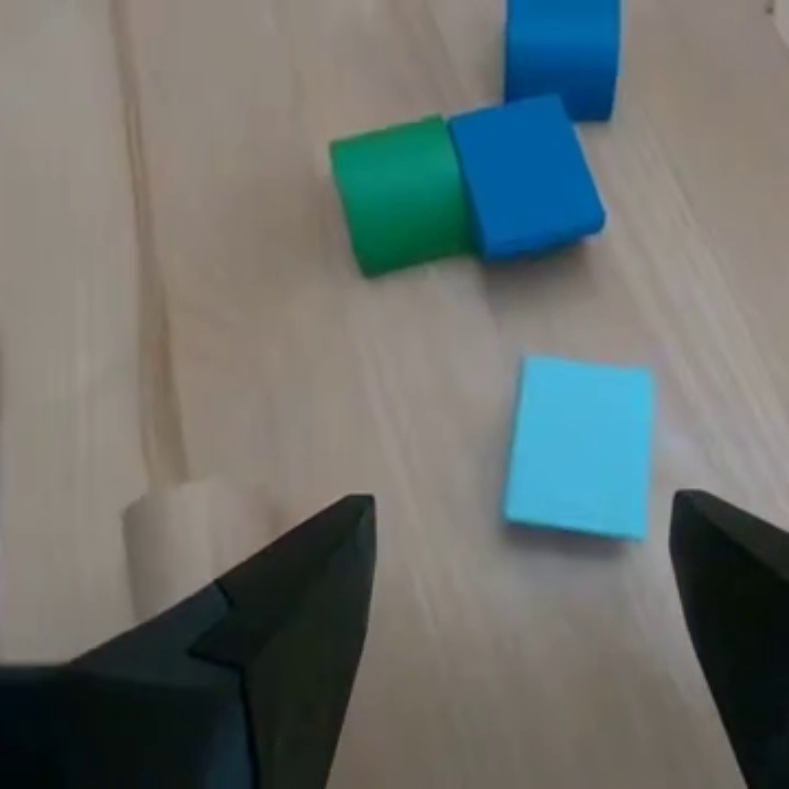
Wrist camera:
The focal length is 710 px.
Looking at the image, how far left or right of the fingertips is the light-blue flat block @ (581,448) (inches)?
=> Right by 0.6 in.
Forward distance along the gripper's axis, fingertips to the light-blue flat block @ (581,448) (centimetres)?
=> 3.8 cm.
